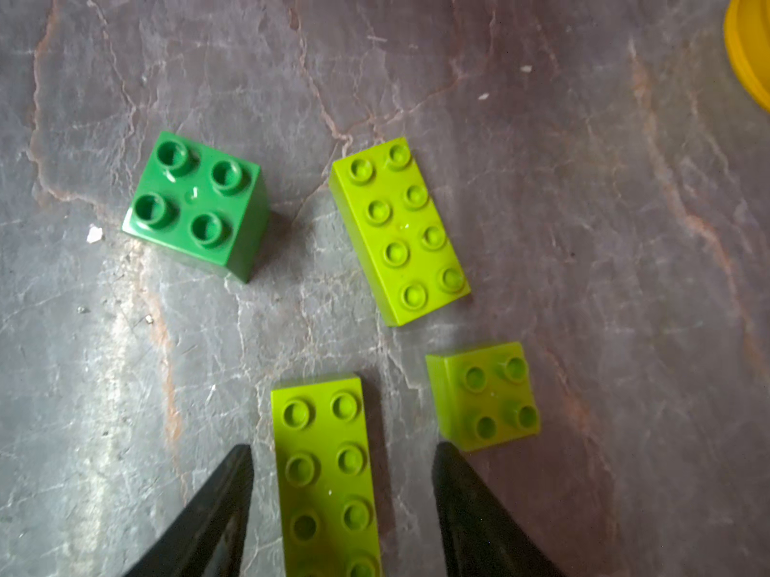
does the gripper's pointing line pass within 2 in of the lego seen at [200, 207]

no

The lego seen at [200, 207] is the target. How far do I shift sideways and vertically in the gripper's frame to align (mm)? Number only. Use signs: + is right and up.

-42, 63

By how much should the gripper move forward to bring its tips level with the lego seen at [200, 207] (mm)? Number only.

32

